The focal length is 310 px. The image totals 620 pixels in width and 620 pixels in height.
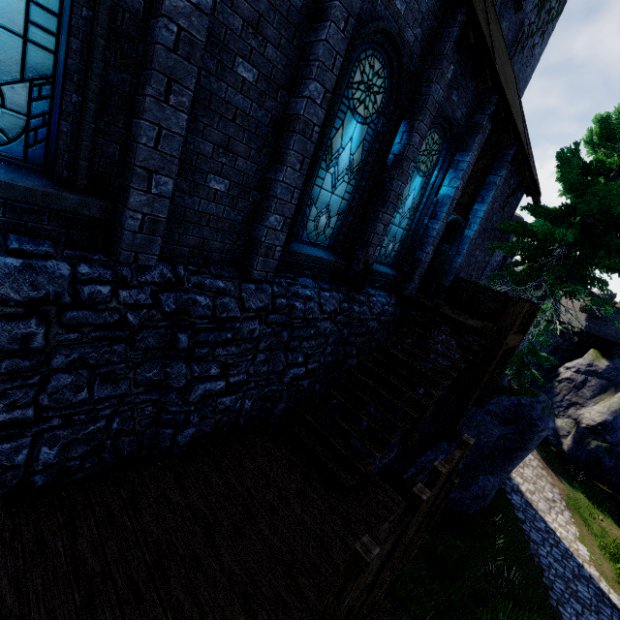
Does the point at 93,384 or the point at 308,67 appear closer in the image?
the point at 93,384

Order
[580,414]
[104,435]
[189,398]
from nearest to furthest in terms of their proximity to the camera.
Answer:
[104,435] → [189,398] → [580,414]

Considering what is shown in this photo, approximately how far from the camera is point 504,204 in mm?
13391

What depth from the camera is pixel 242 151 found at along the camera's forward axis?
4633mm

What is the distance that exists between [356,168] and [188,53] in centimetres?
389

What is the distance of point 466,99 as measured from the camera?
8.02 m

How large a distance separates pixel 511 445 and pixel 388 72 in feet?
40.5

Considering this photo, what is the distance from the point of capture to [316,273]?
6953mm

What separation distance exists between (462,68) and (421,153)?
2008 mm

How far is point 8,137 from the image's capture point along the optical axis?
10.0 ft

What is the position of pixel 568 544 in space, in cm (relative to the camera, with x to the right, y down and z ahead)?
(1139, 1037, 1368)

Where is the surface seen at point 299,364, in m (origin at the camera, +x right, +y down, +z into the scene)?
(-0.22, 1.19, 6.77)

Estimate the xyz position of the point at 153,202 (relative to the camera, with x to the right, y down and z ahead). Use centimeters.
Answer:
(-188, -128, 372)

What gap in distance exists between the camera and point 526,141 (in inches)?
474

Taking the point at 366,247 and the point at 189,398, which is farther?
the point at 366,247

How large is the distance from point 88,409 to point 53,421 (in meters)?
0.35

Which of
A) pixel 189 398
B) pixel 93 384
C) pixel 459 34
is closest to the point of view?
pixel 93 384

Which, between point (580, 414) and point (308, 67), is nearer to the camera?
point (308, 67)

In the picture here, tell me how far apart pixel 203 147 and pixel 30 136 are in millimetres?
1824

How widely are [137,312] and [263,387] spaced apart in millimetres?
2945

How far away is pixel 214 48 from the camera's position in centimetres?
384

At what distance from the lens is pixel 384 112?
20.8ft

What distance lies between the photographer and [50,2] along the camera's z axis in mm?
2881
